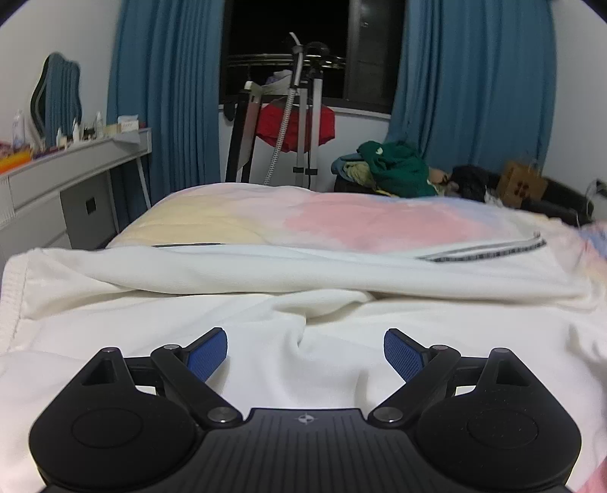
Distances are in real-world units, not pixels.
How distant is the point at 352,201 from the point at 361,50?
5.301 feet

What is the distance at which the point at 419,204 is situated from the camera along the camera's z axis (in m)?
0.638

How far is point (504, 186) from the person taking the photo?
5.169ft

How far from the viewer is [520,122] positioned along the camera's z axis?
1.477 metres

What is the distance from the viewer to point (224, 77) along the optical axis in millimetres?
1621

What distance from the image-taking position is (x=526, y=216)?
686mm

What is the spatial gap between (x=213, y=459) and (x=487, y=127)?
2190mm

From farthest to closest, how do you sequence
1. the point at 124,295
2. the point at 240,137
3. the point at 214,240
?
the point at 240,137 > the point at 214,240 > the point at 124,295

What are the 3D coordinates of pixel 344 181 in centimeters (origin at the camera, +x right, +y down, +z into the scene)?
(20.4, -47.5, 156.4)

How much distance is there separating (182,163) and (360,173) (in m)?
1.137

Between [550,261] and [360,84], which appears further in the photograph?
[360,84]

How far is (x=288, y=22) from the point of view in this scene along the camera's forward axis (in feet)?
4.812

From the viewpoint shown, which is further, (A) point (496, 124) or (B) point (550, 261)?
(A) point (496, 124)

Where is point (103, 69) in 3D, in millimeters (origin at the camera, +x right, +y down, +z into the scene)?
(-1386, -1329, 1204)

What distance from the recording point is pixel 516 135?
1535 mm

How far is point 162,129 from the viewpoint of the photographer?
61.31 inches

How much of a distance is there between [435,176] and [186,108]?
1.626 meters

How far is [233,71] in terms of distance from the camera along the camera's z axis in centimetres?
182.3

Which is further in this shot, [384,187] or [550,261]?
[384,187]

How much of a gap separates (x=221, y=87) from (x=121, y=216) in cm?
116.5

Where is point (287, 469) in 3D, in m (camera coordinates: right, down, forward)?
(-0.004, 0.041, 0.047)

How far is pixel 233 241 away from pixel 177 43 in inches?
70.64

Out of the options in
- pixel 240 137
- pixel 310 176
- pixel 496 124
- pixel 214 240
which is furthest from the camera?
pixel 496 124
